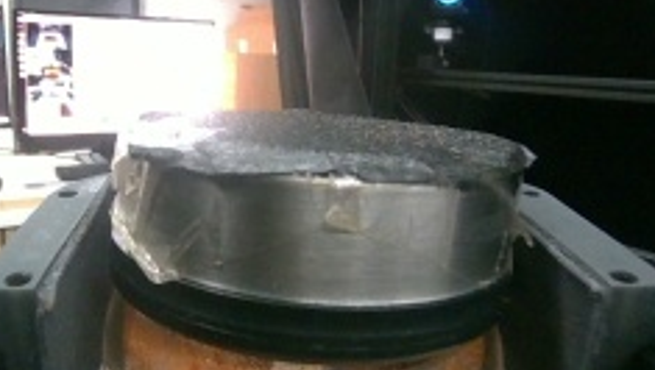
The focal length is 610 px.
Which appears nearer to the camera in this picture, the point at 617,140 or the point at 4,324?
the point at 4,324

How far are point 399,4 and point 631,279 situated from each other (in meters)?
1.474

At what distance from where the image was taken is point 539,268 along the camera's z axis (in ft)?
0.293

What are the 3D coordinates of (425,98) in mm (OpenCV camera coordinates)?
(235, -216, 1566)

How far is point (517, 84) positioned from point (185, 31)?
3.338ft

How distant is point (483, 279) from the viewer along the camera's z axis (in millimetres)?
80

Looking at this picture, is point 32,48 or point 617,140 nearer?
point 617,140

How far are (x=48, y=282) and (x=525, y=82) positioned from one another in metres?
1.335

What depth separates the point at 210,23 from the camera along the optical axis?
188.8cm

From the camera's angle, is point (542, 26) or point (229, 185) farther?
point (542, 26)

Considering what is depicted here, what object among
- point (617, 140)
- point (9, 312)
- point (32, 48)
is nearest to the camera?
point (9, 312)

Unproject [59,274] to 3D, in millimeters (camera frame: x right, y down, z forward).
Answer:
(-34, 11, 73)

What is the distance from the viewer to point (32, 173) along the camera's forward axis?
60.51 inches

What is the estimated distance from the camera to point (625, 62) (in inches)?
47.24

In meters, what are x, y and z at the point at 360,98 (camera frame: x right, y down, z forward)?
(0.078, -0.219, 1.561)

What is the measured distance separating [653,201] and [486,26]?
49.2 centimetres

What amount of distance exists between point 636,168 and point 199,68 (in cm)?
123.5

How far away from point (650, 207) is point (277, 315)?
4.244 ft

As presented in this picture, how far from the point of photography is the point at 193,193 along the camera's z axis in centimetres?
7.0

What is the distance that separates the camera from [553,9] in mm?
1289

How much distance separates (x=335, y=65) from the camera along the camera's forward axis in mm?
1533

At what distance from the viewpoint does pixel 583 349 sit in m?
0.080

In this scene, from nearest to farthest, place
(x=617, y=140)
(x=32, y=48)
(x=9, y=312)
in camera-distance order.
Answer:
1. (x=9, y=312)
2. (x=617, y=140)
3. (x=32, y=48)
